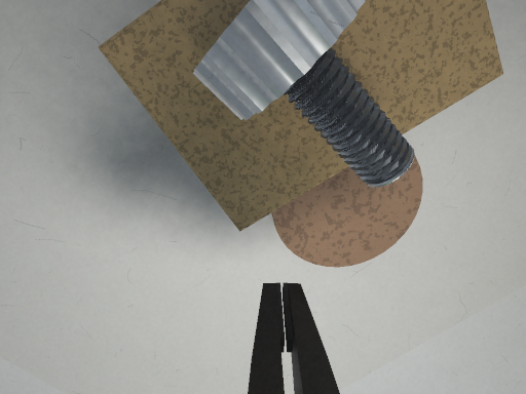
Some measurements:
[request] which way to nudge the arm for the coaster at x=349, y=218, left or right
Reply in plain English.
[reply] In the photo, the coaster at x=349, y=218 is found to the right of the gripper.
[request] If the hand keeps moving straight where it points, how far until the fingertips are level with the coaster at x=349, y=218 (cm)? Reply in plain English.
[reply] Depth-wise, along the approach, the coaster at x=349, y=218 lies in front of the fingers by 5.5 cm.
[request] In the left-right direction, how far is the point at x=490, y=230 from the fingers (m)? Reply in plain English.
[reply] Relative to the jaws, the side-to-side position of the point at x=490, y=230 is 0.138 m to the right.
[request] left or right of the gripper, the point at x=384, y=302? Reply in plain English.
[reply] The lateral correction needed for the point at x=384, y=302 is to the right.
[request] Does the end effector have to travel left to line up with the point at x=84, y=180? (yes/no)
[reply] Yes
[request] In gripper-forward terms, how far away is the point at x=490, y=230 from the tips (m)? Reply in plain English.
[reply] Measured along the approach axis, the fingertips are short of the point at x=490, y=230 by 0.067 m.
